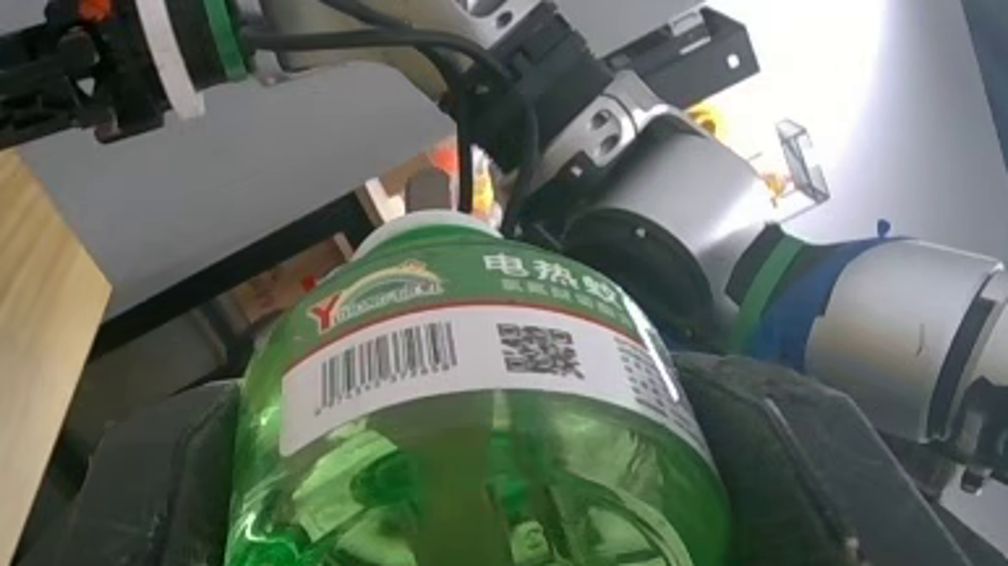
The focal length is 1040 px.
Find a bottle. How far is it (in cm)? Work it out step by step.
Position in the image: (484, 515)
Opposite edges: (237, 463), (726, 508)
Apparent size = √((726 − 237)² + (508 − 463)²) = 491 px
True size ≈ 3.9 cm
Distance = focal length × true size ÷ apparent size = 1040 × 3.9 ÷ 491 = 8.3 cm
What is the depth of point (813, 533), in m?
0.068
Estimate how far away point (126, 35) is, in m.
0.384
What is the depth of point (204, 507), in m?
0.081
